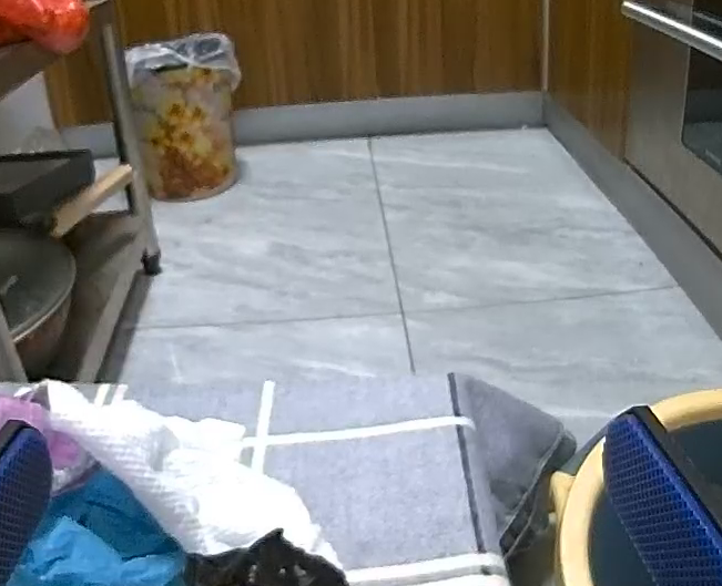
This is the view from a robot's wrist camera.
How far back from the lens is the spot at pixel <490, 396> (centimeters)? 52.8
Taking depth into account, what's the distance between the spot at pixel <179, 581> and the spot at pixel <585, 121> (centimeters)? 126.8
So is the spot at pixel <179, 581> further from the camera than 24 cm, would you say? Yep.
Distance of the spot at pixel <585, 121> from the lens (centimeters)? 135.4
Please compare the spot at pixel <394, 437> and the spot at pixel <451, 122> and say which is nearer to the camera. spot at pixel <394, 437>
